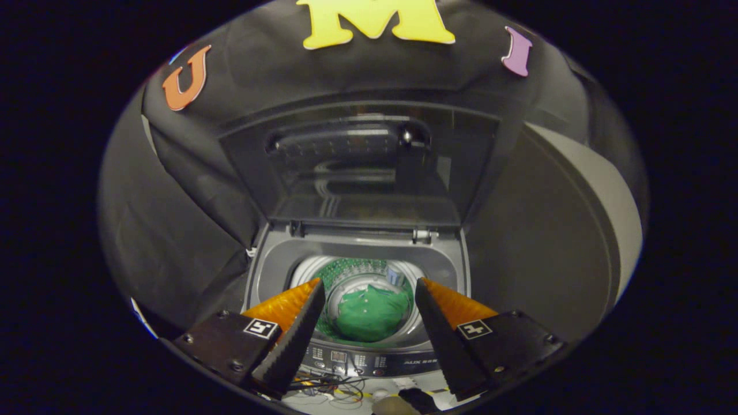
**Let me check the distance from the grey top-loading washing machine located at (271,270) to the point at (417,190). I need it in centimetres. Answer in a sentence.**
The grey top-loading washing machine located at (271,270) and the point at (417,190) sit about 28.7 centimetres from each other.

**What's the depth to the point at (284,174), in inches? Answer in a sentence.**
The distance from the camera to the point at (284,174) is 9.0 inches.

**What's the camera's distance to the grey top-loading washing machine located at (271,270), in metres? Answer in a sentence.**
In this image, the depth of the grey top-loading washing machine located at (271,270) is roughly 0.278 metres.

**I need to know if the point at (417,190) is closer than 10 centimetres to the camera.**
no

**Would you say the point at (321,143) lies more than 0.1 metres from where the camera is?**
yes

